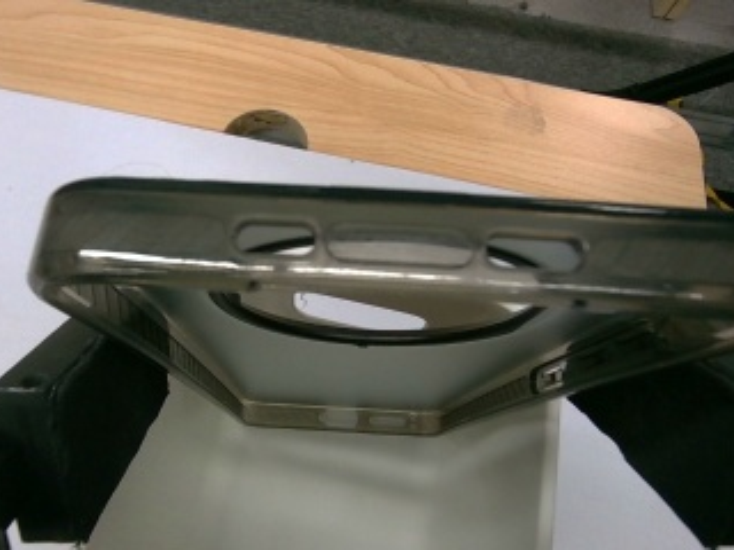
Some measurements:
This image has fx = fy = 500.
depth from camera for the smoky translucent phone case near (411, 269)
[a] 4.8 centimetres
[b] 2.7 centimetres
-> a
How far back from the lens is the tray near (331, 496)?
[a] 19.1 centimetres
[b] 33.1 centimetres
[c] 11.0 centimetres
[d] 6.4 centimetres
-> a
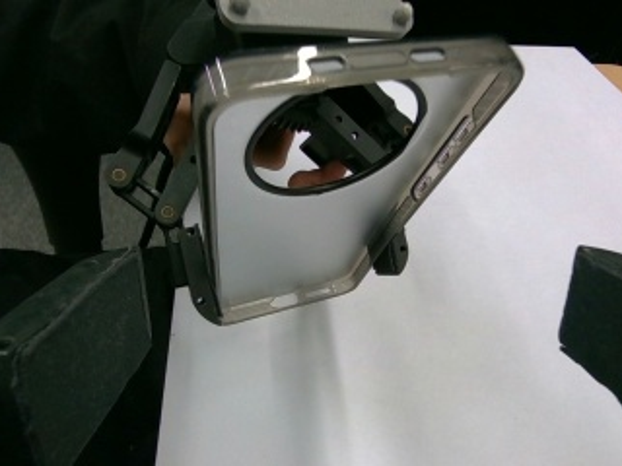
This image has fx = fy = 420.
depth from camera for the case near (294, 233)
[a] 16.4 centimetres
[b] 5.9 centimetres
[c] 9.9 centimetres
-> a
How far back from the lens is the point at (247, 179)?
[a] 12.1 centimetres
[b] 6.5 centimetres
-> a
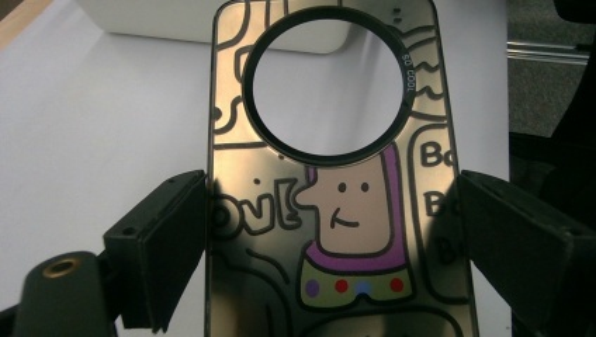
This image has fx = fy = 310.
depth from camera for the point at (340, 45)
[a] 43.3 centimetres
[b] 25.7 centimetres
-> b
How far back from the lens is the phone case near (338, 211)?
[a] 1.1 centimetres
[b] 2.1 centimetres
[c] 4.3 centimetres
[d] 8.5 centimetres
-> d
